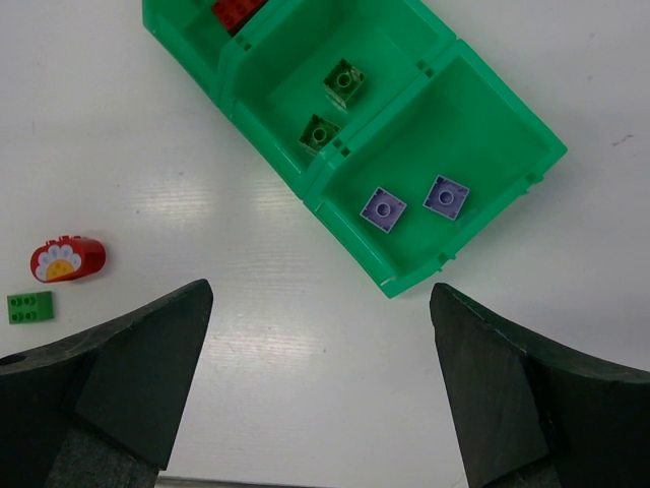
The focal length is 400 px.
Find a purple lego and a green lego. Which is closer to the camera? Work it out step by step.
Purple lego: pixel (448, 195), depth: about 36.5 cm
Green lego: pixel (30, 307), depth: about 42.2 cm
Compare the depths: 36.5 < 42.2
Closer: purple lego
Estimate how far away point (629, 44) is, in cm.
35.9
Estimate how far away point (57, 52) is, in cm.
43.6
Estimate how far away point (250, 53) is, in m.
0.322
